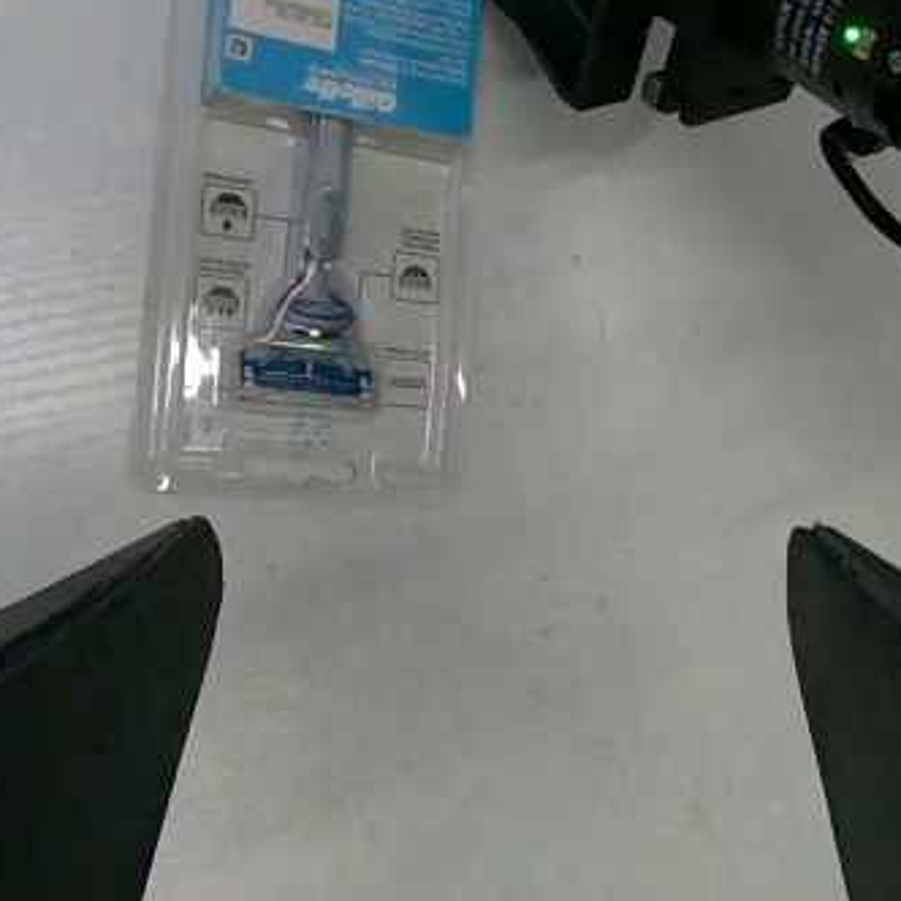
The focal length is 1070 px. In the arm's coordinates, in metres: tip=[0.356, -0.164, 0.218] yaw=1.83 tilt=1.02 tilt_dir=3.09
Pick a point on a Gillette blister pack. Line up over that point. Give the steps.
Gillette blister pack: at (310, 272)
Where the gripper would land: (248, 506)
Offset right in the picture ≈ 0.015 m
Offset up in the picture ≈ 0.072 m
Picture right, in the arm's axes = (cos(yaw), sin(yaw)) = (cos(1.83), sin(1.83)) = (-0.256, 0.967)
Picture up, in the arm's axes = (-sin(yaw), cos(yaw)) = (-0.967, -0.256)
Move = offset right * picture right + offset up * picture up = 0.015 * (-0.256, 0.967) + 0.072 * (-0.967, -0.256) = (-0.073, -0.004) m
Goal = tip + move = (0.356, -0.164) + (-0.073, -0.004) = (0.283, -0.168) m
Distance to move = sqrt((-0.073)^2 + (-0.004)^2) = 0.073 m
Lined up already (within 0.02 m)? 0.073 >= 0.02, so no
